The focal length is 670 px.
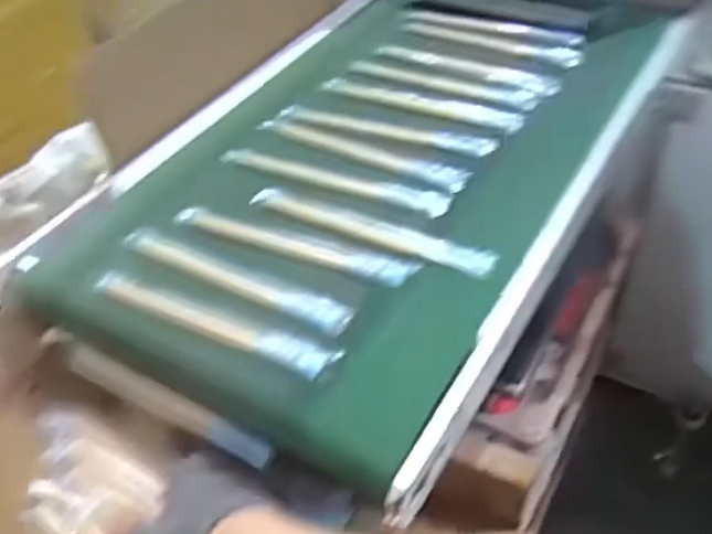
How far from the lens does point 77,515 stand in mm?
533

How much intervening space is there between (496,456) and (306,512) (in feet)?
0.489

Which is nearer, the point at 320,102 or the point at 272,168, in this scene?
the point at 272,168

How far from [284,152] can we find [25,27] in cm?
74.8

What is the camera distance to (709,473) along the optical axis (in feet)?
3.289

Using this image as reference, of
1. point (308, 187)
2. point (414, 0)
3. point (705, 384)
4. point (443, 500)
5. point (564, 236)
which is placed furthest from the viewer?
point (705, 384)

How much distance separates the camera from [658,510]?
106.4 cm

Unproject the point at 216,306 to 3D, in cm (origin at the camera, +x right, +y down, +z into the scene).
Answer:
(-11.2, 3.2, 54.2)

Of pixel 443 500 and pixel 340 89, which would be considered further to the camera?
pixel 340 89

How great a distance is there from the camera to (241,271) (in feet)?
1.850

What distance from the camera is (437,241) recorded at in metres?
0.555

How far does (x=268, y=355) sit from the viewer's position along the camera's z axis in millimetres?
501

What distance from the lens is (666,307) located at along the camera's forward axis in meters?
0.891

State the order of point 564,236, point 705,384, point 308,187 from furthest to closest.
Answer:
1. point 705,384
2. point 308,187
3. point 564,236

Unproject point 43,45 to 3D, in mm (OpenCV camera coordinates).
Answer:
(-557, -394, 1198)

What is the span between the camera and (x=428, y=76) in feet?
2.448

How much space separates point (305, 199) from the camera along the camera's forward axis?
0.621 m

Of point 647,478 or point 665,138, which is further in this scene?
point 647,478

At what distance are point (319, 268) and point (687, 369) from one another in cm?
63.9

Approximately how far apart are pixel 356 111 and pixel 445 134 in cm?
10.5

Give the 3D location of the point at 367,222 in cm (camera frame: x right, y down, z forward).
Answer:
(1.0, -3.9, 58.9)

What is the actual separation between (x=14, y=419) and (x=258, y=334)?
0.912 feet

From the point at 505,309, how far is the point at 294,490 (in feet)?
0.691
